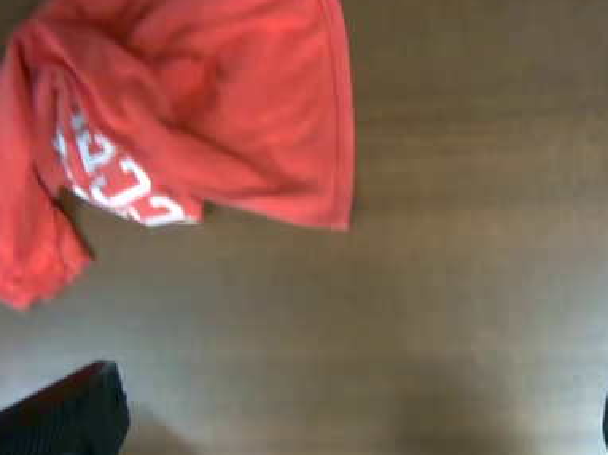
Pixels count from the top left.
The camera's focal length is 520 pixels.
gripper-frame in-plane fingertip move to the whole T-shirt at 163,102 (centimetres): 17.1 to the left, 3.1 down
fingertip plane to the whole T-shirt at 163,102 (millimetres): 352
